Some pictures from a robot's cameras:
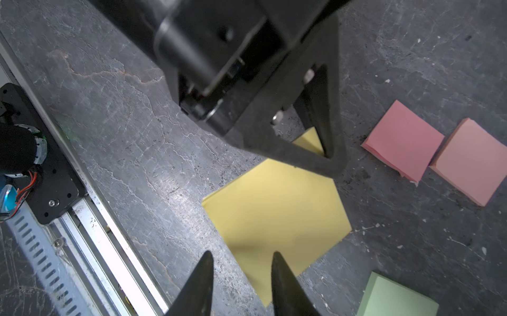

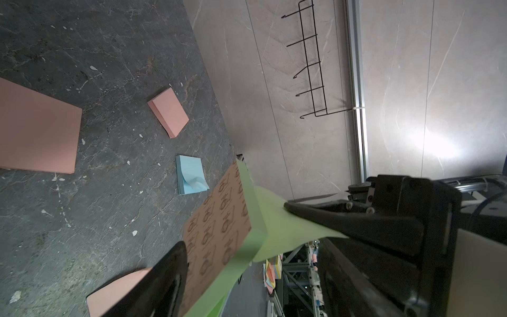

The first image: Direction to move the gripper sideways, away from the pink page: left.
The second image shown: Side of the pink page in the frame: left.
